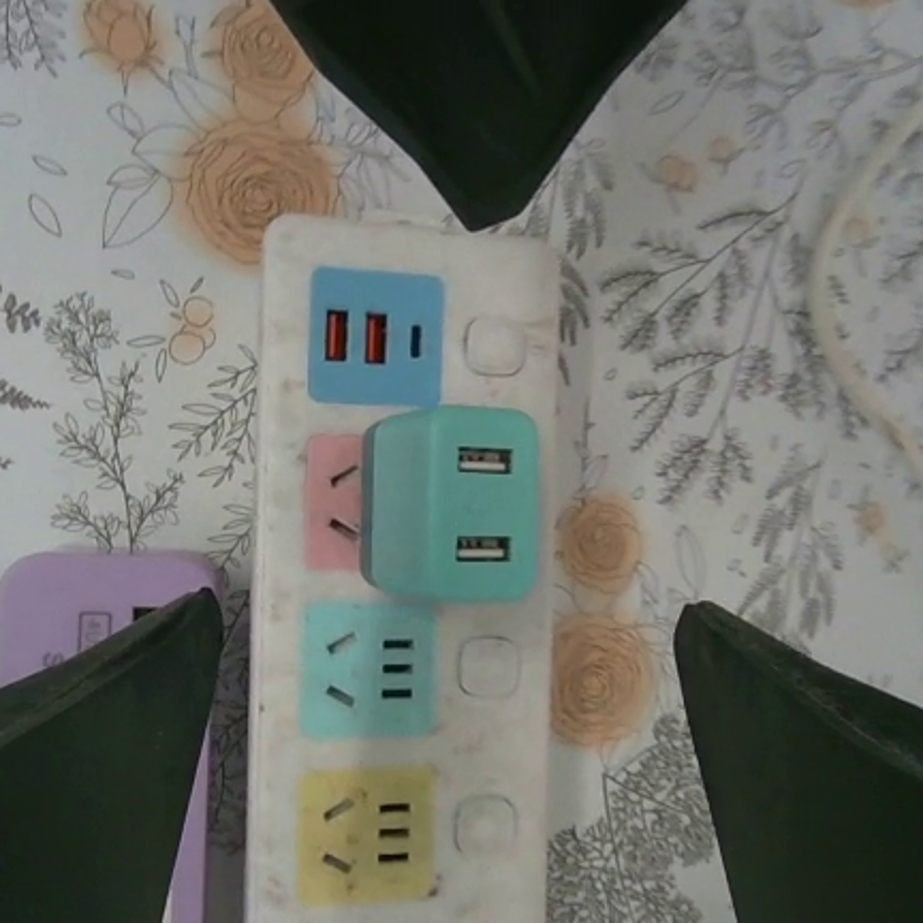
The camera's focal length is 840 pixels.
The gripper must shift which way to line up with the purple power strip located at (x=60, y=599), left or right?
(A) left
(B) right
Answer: (A)
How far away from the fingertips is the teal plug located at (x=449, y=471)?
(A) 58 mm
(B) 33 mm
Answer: (B)
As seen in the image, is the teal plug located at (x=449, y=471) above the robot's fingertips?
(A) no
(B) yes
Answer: (B)
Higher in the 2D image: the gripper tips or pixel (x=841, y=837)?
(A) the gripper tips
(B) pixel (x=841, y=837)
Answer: (A)
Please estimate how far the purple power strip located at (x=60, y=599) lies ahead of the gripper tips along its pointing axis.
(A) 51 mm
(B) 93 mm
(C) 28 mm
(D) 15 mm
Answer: (C)
